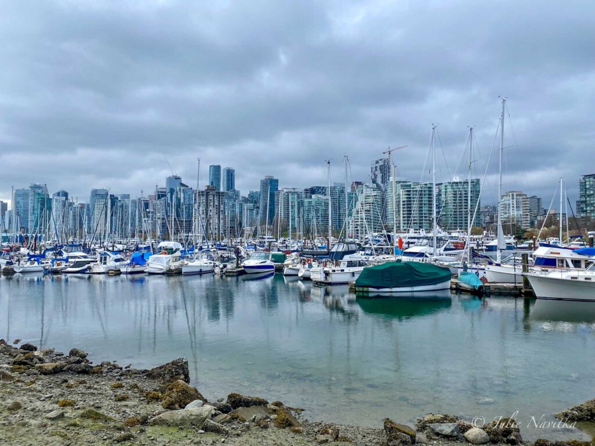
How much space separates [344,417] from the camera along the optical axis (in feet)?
48.3

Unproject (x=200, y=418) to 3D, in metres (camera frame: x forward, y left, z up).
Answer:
(12.38, 2.89, -5.80)

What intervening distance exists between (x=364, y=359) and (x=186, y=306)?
71.6 feet

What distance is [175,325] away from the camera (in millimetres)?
30750

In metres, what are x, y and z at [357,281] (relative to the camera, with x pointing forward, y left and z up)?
(44.50, -6.41, -6.29)

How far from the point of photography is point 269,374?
19609 mm

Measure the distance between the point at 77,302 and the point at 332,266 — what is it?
28.6 m

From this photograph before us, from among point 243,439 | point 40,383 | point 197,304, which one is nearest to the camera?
point 243,439

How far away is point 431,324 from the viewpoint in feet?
99.5

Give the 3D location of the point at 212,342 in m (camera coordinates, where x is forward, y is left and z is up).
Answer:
(25.66, 5.23, -7.37)

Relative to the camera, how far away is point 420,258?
62344mm

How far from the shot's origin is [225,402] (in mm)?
15297

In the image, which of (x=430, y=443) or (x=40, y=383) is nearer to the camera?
(x=430, y=443)

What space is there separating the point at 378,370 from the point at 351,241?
155 ft

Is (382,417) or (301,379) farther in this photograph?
(301,379)

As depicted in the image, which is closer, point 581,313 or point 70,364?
point 70,364

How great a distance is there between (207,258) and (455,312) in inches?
2007

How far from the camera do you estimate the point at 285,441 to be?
39.1 ft

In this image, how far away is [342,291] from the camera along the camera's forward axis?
155ft

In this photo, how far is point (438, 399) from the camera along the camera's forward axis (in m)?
16.4

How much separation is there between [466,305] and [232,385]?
26.4 metres

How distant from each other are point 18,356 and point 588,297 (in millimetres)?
42158

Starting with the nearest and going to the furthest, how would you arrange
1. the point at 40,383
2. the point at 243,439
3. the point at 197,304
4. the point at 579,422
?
the point at 243,439
the point at 579,422
the point at 40,383
the point at 197,304
